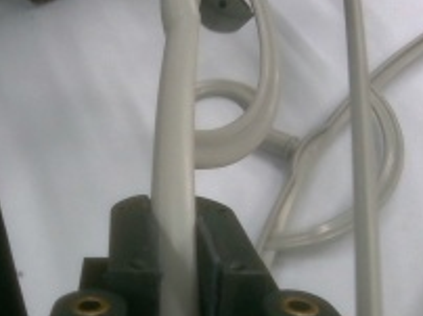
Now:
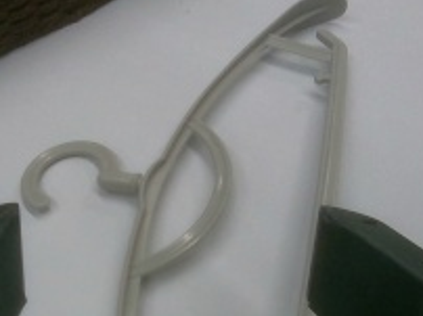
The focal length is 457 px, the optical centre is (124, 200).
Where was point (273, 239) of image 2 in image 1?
out of view
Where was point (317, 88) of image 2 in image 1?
out of view
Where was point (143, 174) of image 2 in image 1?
[300, 139]
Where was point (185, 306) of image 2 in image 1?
[314, 292]
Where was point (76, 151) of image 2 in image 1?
[227, 91]
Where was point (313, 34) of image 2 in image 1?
out of view
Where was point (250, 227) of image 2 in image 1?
[405, 227]
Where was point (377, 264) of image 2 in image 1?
on the gripper
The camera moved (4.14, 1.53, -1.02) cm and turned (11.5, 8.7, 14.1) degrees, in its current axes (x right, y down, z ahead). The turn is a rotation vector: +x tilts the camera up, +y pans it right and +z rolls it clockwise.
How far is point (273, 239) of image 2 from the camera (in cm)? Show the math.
Same point in image 1: out of view, so can't triangulate
Depth by eye: about 24.9 cm
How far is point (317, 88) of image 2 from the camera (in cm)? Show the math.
Same point in image 1: out of view, so can't triangulate
Depth by eye: about 32.0 cm
